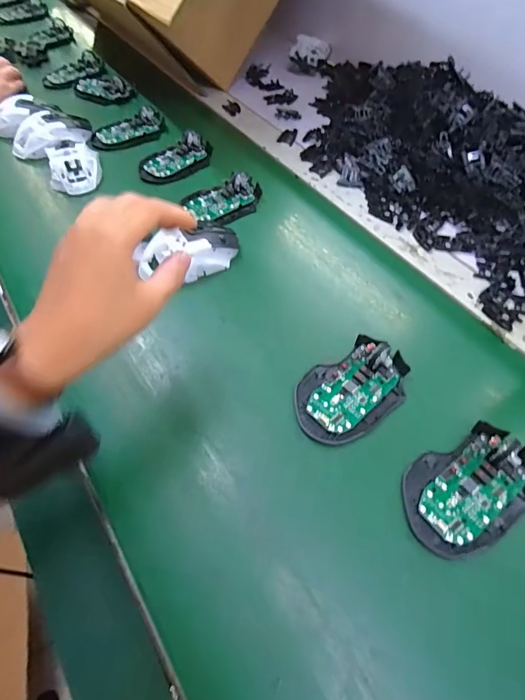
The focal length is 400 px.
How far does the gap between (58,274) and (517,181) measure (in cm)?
53.9

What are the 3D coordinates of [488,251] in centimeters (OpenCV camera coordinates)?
(26.6, -11.6, 47.4)

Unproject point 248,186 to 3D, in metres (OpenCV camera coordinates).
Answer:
(-0.018, -0.213, 0.524)

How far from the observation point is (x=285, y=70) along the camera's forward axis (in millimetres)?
774

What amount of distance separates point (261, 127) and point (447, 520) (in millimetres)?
596

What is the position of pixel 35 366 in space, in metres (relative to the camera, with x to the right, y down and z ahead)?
(-0.130, 0.009, 0.231)

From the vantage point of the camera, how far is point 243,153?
23.43 inches

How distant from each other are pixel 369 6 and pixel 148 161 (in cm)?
50.5

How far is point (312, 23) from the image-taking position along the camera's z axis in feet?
2.497

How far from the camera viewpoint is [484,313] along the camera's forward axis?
1.371ft

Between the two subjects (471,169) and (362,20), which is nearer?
(471,169)

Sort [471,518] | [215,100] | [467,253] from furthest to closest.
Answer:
[215,100], [467,253], [471,518]

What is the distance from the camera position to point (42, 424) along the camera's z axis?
249 mm

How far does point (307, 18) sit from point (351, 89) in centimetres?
23.3

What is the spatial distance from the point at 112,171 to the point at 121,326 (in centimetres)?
40.4

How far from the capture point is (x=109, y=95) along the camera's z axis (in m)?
0.671

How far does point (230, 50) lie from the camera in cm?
66.3

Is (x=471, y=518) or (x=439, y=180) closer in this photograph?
(x=471, y=518)

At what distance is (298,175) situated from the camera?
566 millimetres

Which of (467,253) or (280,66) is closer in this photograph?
(467,253)

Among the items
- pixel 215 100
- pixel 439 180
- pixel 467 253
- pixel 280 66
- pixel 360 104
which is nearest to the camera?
pixel 467 253

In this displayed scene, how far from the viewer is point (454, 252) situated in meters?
0.473

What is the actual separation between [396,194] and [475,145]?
120mm
